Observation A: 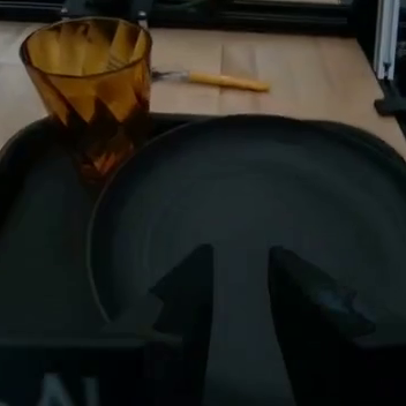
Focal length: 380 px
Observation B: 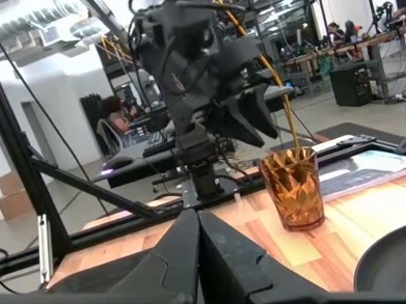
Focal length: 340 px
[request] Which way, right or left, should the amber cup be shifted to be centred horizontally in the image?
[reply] Left
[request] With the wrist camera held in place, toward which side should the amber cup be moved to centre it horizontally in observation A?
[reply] Right
